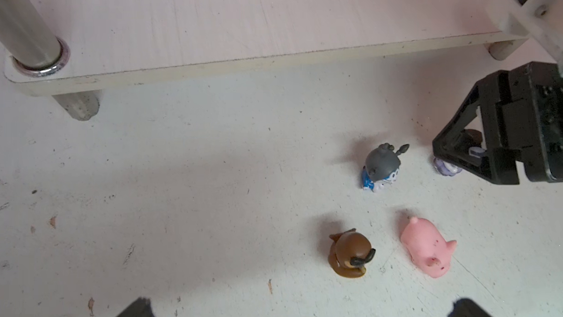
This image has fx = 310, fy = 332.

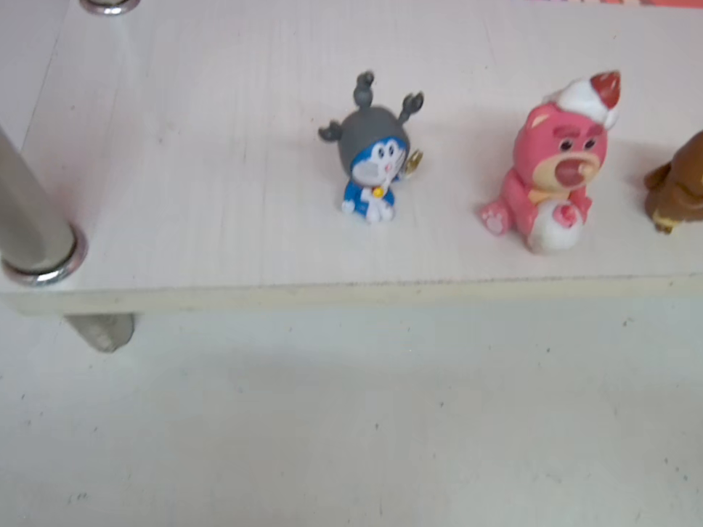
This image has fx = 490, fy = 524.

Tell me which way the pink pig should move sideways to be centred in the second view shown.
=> left
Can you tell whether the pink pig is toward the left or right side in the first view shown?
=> right
